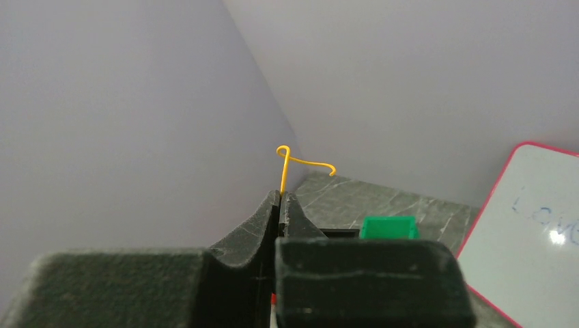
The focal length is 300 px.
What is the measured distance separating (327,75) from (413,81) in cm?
22.8

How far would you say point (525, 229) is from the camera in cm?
51.4

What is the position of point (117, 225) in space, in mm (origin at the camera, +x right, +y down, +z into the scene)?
(-422, 150, 700)

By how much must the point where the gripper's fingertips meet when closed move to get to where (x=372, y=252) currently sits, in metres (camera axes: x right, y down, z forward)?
(0.015, -0.008, -0.115)

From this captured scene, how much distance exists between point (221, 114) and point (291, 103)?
0.227 meters

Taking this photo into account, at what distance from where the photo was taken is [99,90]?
0.637 metres

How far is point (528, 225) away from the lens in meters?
0.511

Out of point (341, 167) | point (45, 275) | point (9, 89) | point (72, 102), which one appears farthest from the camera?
point (341, 167)

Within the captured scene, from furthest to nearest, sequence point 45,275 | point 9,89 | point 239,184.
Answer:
point 239,184, point 9,89, point 45,275

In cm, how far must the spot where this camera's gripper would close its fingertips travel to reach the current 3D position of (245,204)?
82.3

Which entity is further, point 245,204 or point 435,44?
point 245,204

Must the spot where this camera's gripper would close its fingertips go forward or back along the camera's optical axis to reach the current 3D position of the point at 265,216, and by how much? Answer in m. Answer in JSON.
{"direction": "back", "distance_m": 0.041}

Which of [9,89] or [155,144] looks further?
[155,144]

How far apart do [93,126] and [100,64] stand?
13.4 cm

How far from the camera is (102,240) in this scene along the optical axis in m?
0.681

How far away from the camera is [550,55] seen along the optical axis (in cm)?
44.0

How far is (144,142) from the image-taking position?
71.6cm

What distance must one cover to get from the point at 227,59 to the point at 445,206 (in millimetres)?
709

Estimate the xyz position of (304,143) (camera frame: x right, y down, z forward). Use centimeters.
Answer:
(3.3, -6.8, 104.7)

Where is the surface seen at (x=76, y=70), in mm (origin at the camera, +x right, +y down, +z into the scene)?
(-451, -189, 603)

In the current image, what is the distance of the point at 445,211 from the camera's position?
2.433 feet

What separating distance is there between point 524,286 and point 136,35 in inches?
36.21

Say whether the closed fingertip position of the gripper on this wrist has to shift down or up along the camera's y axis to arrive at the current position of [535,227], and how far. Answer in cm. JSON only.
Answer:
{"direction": "down", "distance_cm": 9.2}

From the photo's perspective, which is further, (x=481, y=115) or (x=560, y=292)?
(x=481, y=115)

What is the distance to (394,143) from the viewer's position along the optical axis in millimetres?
764

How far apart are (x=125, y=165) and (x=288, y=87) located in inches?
19.41

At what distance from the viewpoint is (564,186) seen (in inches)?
18.94
